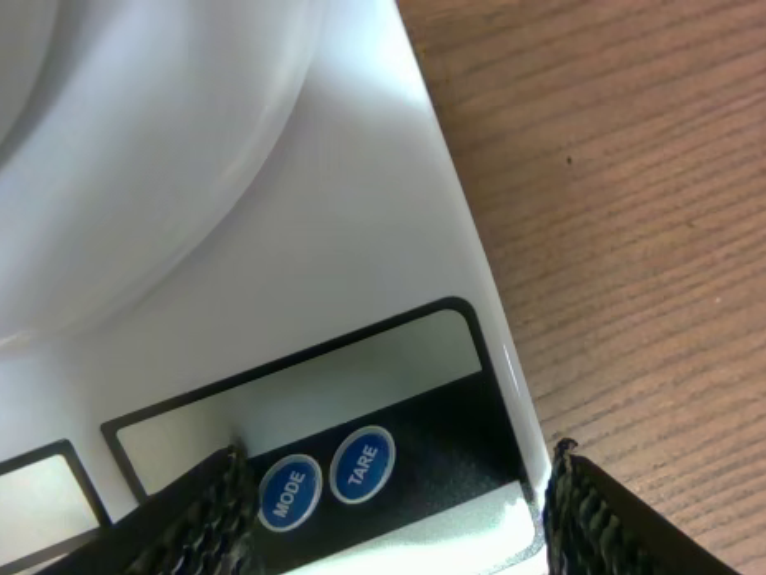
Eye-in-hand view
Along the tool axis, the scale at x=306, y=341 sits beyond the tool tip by 1 cm.
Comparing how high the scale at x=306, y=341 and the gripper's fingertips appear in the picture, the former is higher.
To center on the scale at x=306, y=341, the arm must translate left.
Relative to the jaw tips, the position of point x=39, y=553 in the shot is lower.
